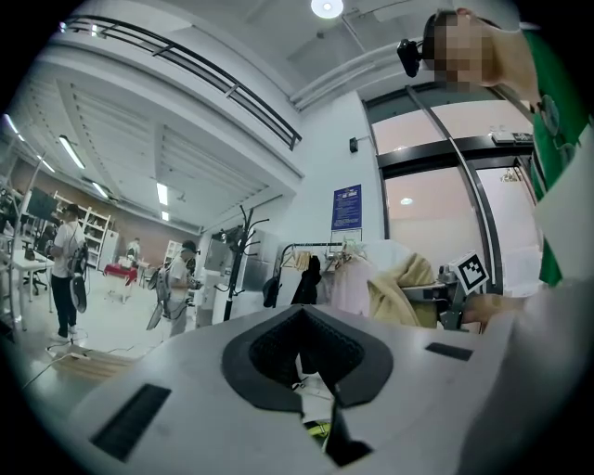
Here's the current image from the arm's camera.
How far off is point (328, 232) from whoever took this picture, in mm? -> It's 1357 millimeters away.
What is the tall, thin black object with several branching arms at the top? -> A coat stand
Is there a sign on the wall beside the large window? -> Yes, there is.
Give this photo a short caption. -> Fisheye view of a busy indoor workspace
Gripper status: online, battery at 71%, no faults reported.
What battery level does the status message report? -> 71%
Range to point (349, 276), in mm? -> 949 millimeters or so.
